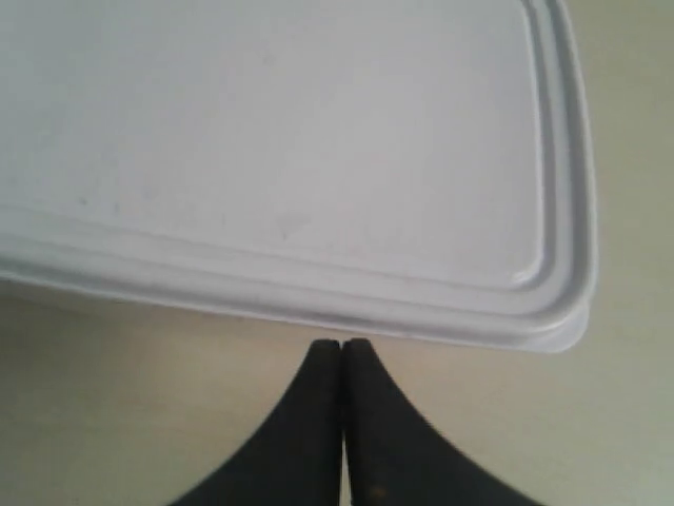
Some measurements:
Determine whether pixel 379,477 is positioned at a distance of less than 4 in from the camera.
Yes.
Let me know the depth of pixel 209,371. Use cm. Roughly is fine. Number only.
17
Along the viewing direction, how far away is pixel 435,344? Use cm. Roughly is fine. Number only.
19
